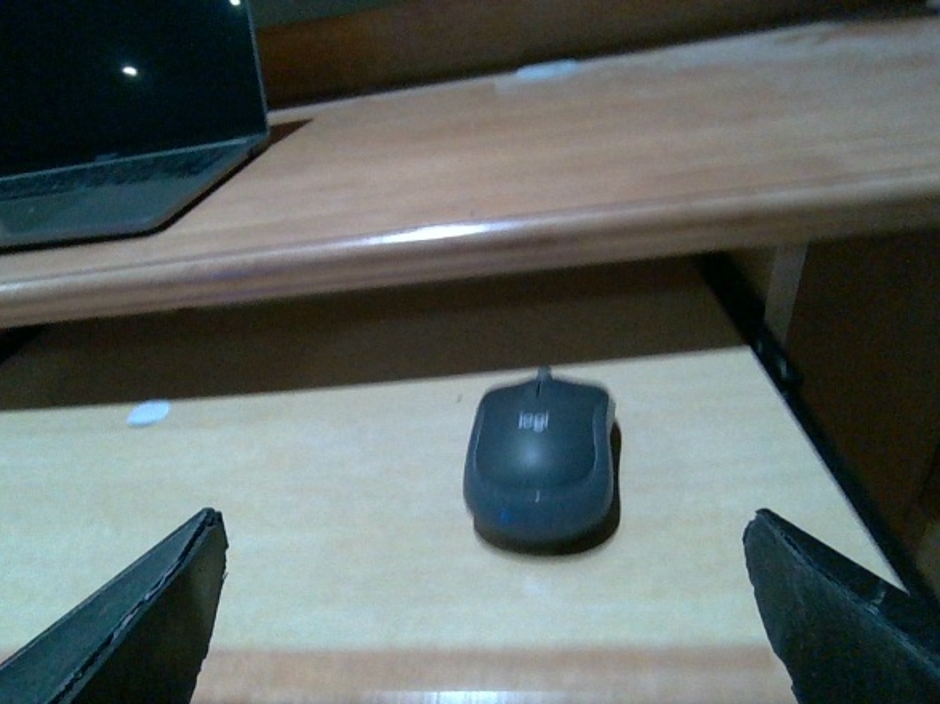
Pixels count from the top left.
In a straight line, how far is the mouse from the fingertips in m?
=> 0.131
